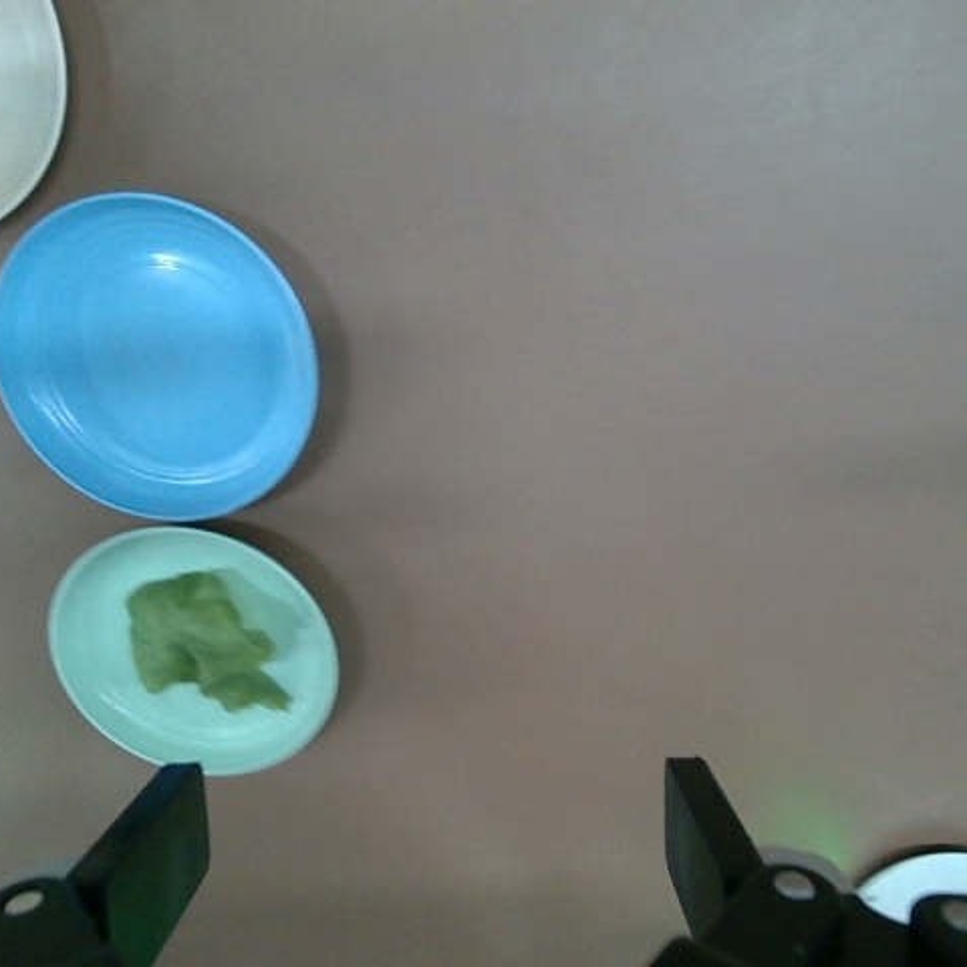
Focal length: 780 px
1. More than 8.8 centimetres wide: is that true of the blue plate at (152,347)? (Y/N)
Y
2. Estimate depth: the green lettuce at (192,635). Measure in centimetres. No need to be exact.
The camera is 52 centimetres from the green lettuce at (192,635).
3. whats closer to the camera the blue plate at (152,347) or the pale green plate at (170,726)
The nearer one is the blue plate.
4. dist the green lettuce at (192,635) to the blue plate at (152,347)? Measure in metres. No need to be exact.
About 0.19 metres apart.
